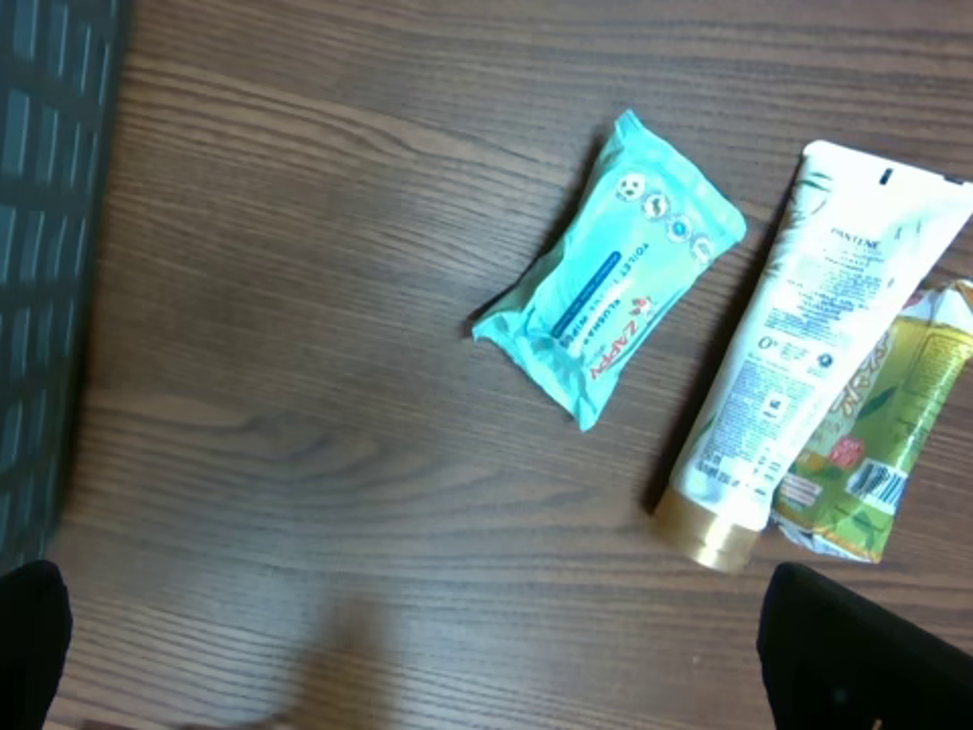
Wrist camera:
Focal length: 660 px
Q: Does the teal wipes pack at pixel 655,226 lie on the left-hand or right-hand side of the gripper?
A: Right, no doubt.
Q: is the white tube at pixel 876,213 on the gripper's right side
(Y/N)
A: Y
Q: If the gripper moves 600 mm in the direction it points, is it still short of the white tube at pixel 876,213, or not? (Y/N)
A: N
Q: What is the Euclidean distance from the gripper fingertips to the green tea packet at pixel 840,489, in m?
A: Close to 0.291 m.
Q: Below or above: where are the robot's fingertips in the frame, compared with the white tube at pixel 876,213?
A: In the frame, the robot's fingertips are below the white tube at pixel 876,213.
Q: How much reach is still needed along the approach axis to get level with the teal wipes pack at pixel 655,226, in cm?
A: About 23.2 cm along the axis.
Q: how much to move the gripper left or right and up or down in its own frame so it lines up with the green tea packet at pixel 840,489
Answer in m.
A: Move 0.203 m to the right and 0.112 m down.
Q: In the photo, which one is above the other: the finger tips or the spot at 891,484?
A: The spot at 891,484 appears above the finger tips in the photo.
